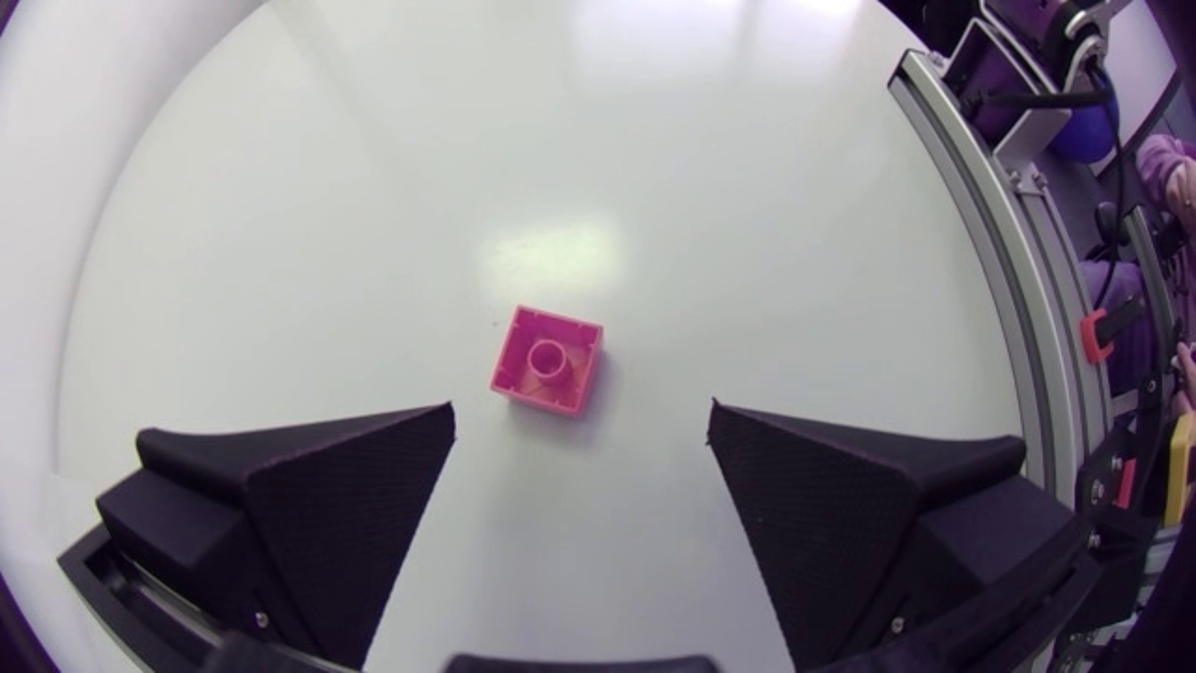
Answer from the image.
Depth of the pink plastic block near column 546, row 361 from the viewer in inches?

5.9 in

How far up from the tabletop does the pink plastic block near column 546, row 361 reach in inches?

0.9 in

